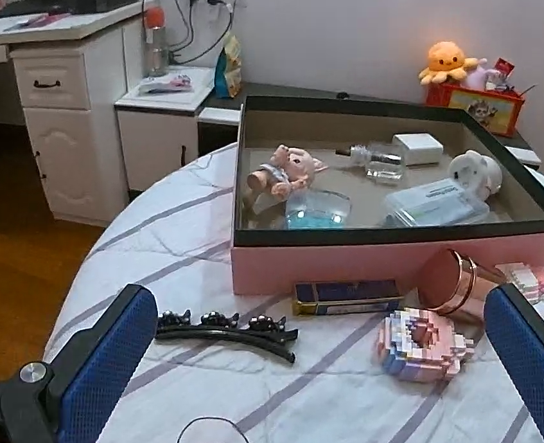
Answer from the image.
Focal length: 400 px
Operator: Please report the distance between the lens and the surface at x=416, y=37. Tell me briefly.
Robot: About 129.0 cm.
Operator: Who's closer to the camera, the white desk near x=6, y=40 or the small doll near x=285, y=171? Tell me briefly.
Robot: Closer: the small doll
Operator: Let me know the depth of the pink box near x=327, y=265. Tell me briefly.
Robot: Roughly 27.0 cm from the viewpoint.
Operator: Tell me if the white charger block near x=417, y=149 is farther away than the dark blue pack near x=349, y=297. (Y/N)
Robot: Y
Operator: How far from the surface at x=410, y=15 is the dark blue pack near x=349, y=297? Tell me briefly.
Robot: Best guess: 133.7 cm.
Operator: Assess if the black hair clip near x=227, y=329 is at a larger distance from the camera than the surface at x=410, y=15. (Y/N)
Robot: N
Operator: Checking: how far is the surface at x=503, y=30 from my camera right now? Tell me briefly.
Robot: Around 119.8 cm.
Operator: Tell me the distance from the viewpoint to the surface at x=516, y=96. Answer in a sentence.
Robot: The depth is 116.5 cm.
